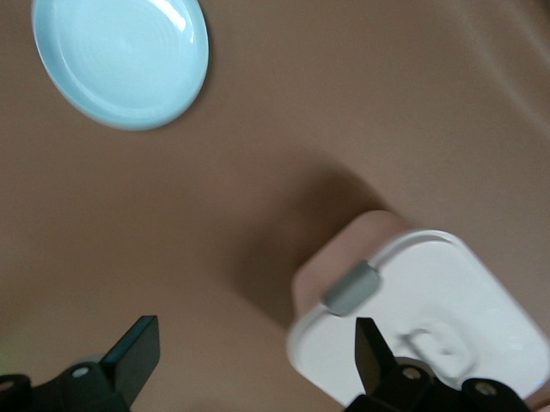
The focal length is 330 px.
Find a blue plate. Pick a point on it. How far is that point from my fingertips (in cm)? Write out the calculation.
Where the fingertips would meet: pixel (256, 335), depth: about 16.4 cm
Blue plate: pixel (121, 57), depth: about 38.3 cm
Forward = object depth - fingertip depth = 38.3 - 16.4 = 21.9 cm
Right of the fingertips: about -17.1 cm
Down from the fingertips: about -24.0 cm
Total distance = sqrt(forward^2 + right^2 + down^2) = sqrt(21.9^2 + (-17.1)^2 + (-24.0)^2) = 36.7 cm
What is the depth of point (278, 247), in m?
0.498
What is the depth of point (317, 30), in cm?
40.2
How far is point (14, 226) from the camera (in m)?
0.441
